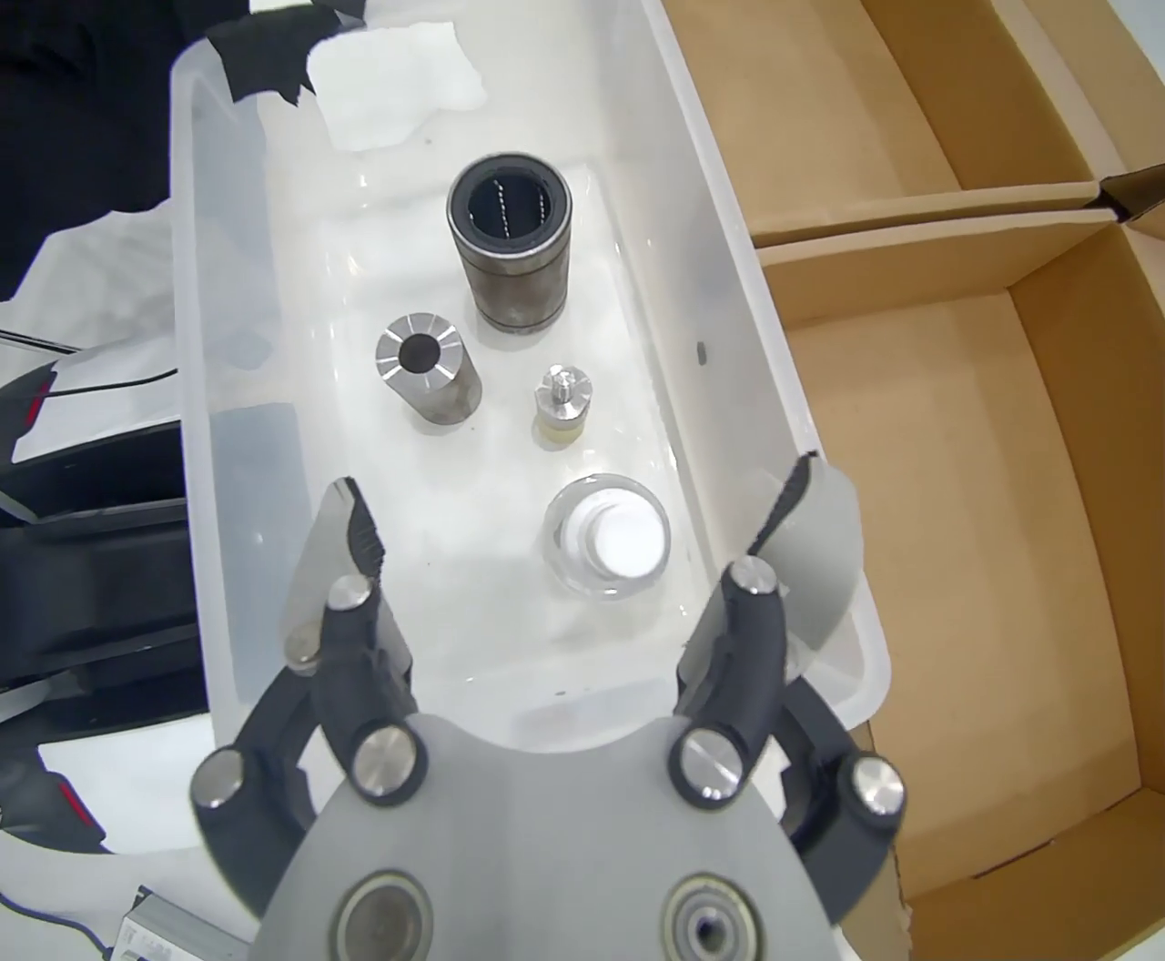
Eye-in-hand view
### From the steel hollow cylinder at (507, 208), is the cardboard box at (980, 369) down or up in the frame?
down

### Toward which side of the frame must the cardboard box at (980, 369) be moved to get to the steel hollow cylinder at (507, 208)? Say left or right.
left

### Hey, can you tell me if the steel hollow cylinder at (507, 208) is narrower than 90 mm? Return a boolean.
True

